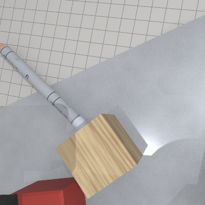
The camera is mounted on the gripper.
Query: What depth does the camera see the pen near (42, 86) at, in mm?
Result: approximately 159 mm
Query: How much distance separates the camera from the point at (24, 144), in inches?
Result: approximately 6.6 in
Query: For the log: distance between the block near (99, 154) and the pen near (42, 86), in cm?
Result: approximately 6.7 cm
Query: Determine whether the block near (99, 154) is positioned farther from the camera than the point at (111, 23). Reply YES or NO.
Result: NO
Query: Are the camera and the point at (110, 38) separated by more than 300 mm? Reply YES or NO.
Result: NO
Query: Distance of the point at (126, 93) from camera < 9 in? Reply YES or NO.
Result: YES
